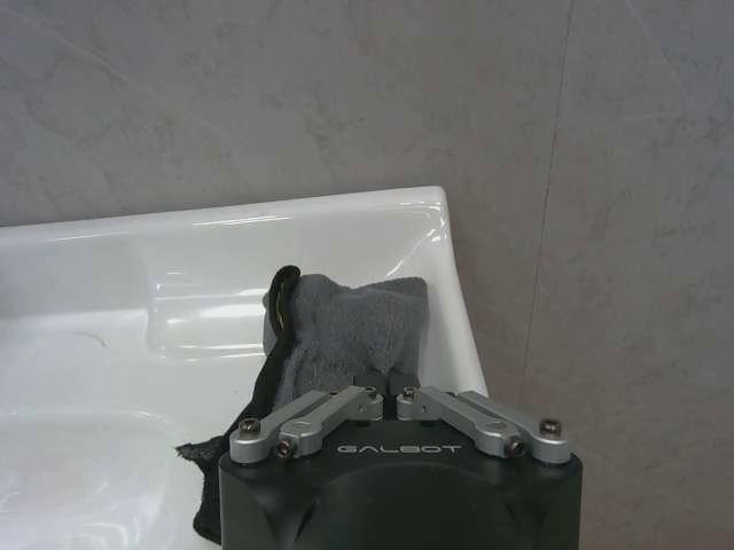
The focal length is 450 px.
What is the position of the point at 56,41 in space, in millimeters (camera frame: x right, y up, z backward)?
(-176, 137, -255)

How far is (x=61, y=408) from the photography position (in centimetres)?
27.6

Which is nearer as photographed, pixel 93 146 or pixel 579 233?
pixel 93 146

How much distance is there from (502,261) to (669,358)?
20.8cm

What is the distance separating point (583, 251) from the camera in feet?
1.12

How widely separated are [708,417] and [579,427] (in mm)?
131

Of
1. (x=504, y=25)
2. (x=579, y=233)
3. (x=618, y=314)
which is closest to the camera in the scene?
(x=504, y=25)

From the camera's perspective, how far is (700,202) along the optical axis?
31.6 centimetres

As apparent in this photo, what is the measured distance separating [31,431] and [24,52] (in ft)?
0.75

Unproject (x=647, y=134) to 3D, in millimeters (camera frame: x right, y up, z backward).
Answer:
(187, 94, -288)

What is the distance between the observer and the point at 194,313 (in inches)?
12.08

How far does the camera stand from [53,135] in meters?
0.29

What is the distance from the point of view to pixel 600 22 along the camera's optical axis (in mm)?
249

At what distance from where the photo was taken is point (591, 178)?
306mm

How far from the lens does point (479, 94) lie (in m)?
0.27

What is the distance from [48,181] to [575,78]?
35.4cm

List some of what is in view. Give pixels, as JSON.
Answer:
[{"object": "towel", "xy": [344, 327]}]

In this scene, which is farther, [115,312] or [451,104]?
[115,312]
